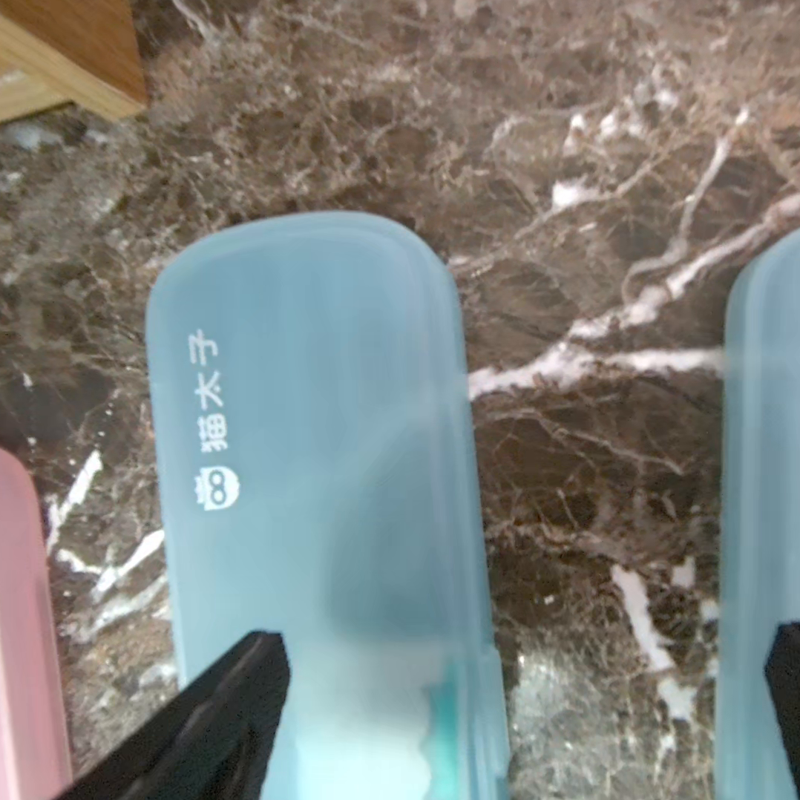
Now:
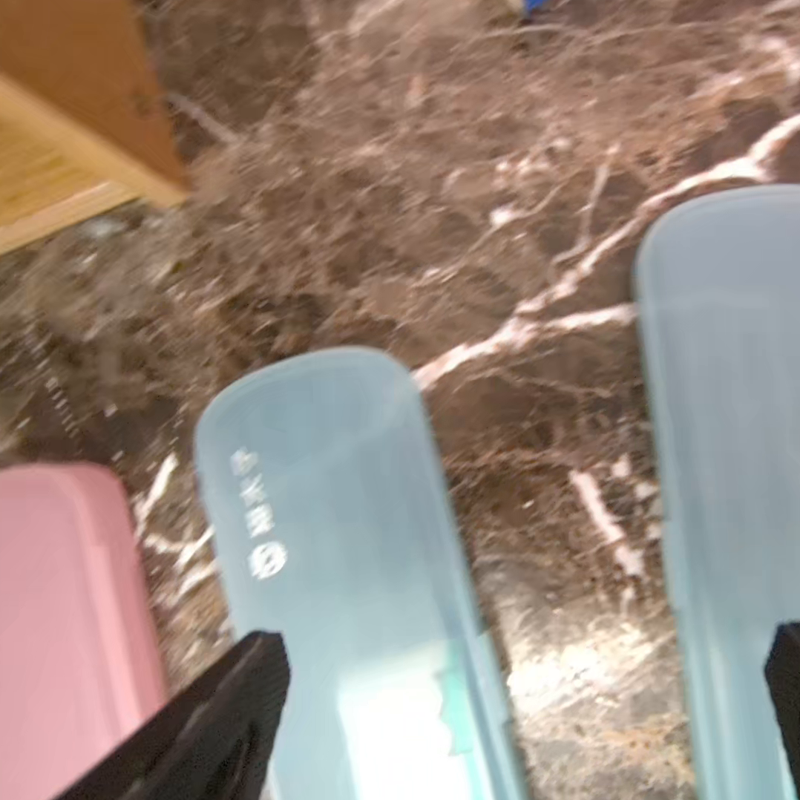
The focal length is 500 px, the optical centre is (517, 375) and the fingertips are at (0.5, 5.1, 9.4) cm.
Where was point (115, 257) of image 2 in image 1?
[47, 178]
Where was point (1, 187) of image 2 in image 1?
out of view
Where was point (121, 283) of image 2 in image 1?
[52, 214]
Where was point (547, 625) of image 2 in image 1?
[553, 760]
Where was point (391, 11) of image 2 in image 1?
out of view
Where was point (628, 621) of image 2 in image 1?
[662, 777]
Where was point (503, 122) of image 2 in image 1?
[588, 55]
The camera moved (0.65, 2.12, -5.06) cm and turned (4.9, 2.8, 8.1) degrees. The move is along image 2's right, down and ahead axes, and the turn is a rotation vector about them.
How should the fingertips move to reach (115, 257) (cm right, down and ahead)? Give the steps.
In image 1: (47, 178)
Lens distortion: small
Corrected for the turn = (47, 178) rotated by (-4.9, -2.8, -8.1) degrees = (-10, 288)
Shift in x = -10 - 115 = -125 px
Pixels from centre = -10 - 517 = -527 px
Depth = (focal length * move right - pixels from centre * move ahead) / shift = (500 * 0.65 - (-527) * (-5.06)) / (-125) = (325 - 2666.62) / (-125) = -2341.62 / (-125) = 18.7 cm
Right of the camera: about -15.1 cm
Down from the camera: about -4.1 cm
From the fingertips = (right, down, depth) - fingertips = (-15.1, -4.1, 18.7) - (0.5, 5.1, 9.4) = (-15.6, -9.2, 9.3) cm
Would the fingertips close on that exact spot? no
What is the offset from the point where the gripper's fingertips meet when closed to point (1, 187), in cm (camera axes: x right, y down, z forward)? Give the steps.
In image 1: out of view, so can't triangulate
Depth: about 16.8 cm
Right of the camera: about -17.4 cm
Down from the camera: about -5.9 cm
From the fingertips = (right, down, depth) - fingertips = (-17.4, -5.9, 16.8) - (0.5, 5.1, 9.4) = (-17.9, -11.0, 7.4) cm
Would the fingertips close on that exact spot? no
